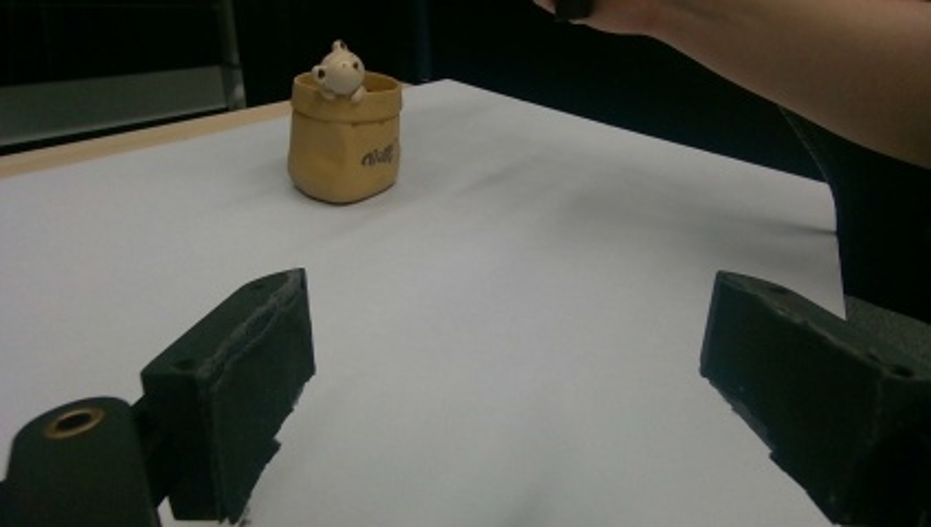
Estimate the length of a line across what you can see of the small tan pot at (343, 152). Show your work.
Physical size ≈ 7.5 cm
Opposite edges: (290, 138), (398, 138)
Size in pixels = 398 - 290 = 108 px
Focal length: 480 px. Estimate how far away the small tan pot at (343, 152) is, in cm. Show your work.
Depth = focal length · physical size / size in pixels = 480 · 7.5 / 108 = 33.3 cm
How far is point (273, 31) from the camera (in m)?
1.475
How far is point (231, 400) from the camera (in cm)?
6.7
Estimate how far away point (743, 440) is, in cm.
21.3
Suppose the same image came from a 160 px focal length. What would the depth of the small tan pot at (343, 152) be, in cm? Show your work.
Depth = focal length · physical size / size in pixels = 160 · 7.5 / 108 = 11.1 cm
